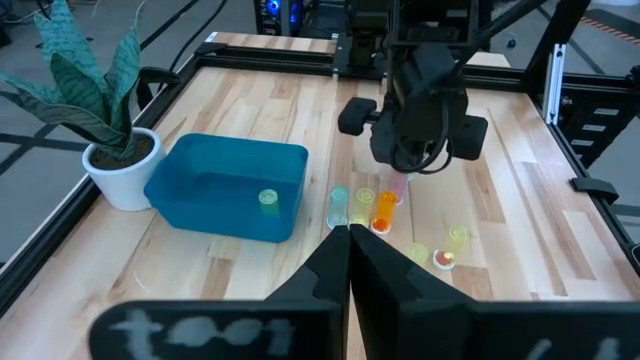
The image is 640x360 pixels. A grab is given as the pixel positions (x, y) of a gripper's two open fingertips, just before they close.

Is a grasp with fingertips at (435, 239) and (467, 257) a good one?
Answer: Yes

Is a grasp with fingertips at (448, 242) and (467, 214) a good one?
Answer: No

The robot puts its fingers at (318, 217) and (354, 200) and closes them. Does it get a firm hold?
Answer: No

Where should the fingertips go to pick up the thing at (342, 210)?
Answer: [[327, 195], [339, 225]]

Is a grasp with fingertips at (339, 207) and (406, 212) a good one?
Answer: No

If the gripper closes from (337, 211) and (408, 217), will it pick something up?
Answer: No

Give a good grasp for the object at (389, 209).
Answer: [[353, 195], [398, 224]]

